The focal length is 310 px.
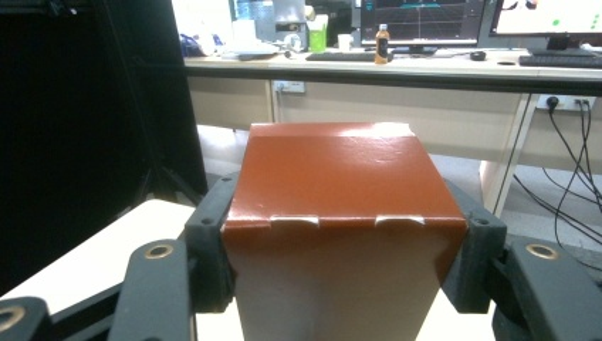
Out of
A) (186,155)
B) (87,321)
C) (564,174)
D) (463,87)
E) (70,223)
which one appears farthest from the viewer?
(564,174)

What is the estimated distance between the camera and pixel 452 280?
7.8 centimetres

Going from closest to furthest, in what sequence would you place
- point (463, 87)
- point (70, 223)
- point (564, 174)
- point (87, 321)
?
point (87, 321), point (463, 87), point (70, 223), point (564, 174)

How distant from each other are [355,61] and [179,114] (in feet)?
2.778

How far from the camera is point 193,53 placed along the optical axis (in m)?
1.823

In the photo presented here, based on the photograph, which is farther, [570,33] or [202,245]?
[570,33]

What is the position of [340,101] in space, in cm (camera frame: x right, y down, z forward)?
(19.3, -34.6, 150.7)

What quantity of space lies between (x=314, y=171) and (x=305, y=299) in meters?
0.034

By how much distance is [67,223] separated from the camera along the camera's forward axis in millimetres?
1214

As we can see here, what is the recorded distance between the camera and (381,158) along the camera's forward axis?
8.8 centimetres

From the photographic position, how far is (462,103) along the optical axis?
1.302 m

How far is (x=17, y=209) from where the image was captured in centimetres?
105.4

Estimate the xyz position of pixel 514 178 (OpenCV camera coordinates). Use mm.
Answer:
(1247, 33, 1782)

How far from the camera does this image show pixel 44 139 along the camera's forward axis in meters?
1.102

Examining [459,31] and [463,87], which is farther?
[459,31]

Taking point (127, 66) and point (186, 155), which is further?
point (186, 155)

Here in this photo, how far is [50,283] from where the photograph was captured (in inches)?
18.41

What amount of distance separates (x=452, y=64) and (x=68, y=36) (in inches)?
59.60

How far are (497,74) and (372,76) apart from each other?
13.31 inches

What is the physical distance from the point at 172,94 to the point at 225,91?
1.508 ft

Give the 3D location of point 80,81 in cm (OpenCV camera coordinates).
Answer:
(-85.3, -35.2, 118.4)

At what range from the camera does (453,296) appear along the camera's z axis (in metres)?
0.078

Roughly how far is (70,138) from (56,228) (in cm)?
34.8
